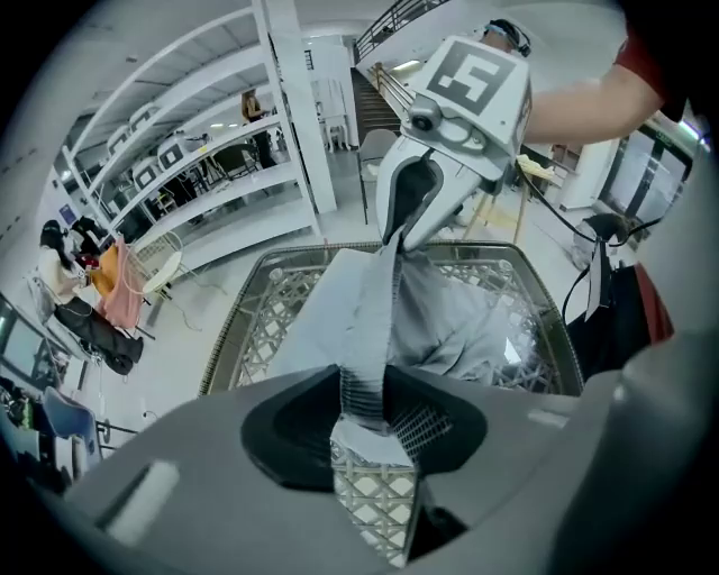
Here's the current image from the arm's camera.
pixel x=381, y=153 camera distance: 1.36 metres
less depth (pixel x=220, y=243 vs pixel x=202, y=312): pixel x=202, y=312
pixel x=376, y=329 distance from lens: 0.11 metres
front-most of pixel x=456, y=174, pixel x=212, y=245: pixel x=456, y=174
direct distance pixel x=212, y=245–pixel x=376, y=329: 2.22 metres
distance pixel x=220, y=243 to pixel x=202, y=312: 0.83 metres
